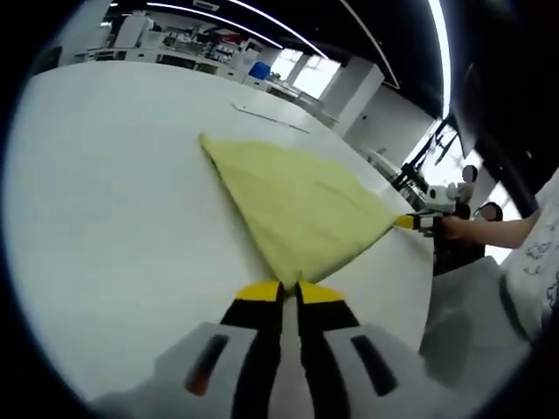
The z-distance from the camera to point column 362, row 67 is 337.6 centimetres.
The estimated depth of the pale yellow folded cloth garment at column 292, row 205 from the camera is 20.4 centimetres.
Along the depth axis, point column 361, row 191 lies beyond point column 390, row 251 by 13.0 centimetres.
Point column 251, row 96 sits 64.5 centimetres from the camera.
